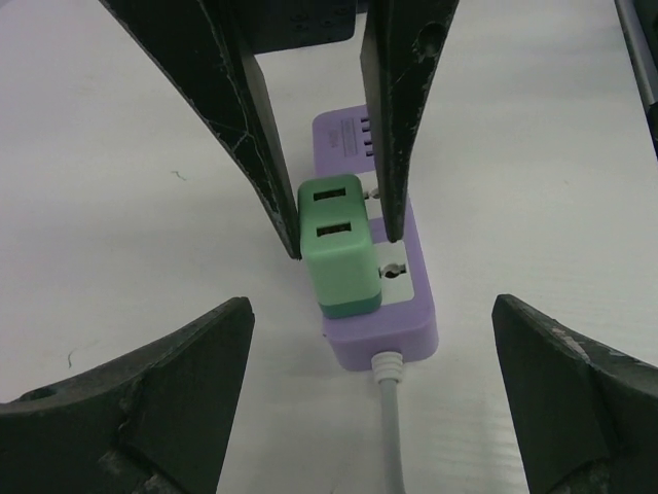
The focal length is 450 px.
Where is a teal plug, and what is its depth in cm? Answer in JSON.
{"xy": [337, 247], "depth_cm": 15.7}
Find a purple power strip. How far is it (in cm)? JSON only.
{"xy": [392, 329], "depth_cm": 18.3}
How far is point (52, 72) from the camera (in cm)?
43.1
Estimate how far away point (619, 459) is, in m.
0.07
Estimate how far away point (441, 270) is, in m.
0.23
